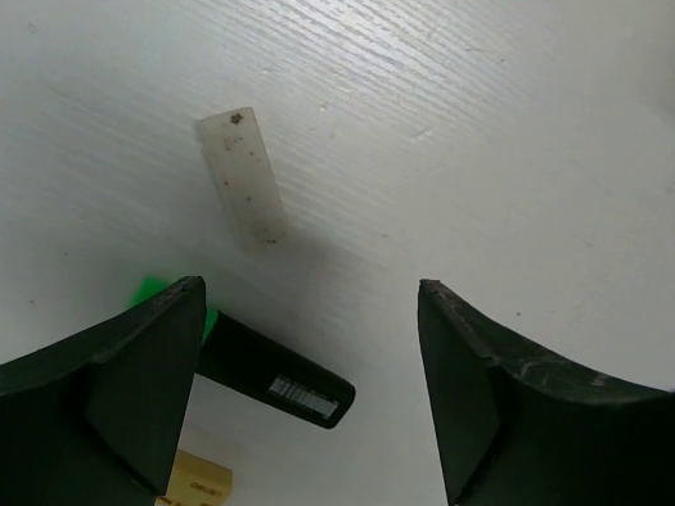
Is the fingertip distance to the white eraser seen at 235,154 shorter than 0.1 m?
Yes
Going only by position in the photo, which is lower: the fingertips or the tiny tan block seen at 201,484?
The tiny tan block seen at 201,484
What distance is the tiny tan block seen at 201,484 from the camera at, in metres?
0.224 m
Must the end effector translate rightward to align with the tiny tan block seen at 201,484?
No
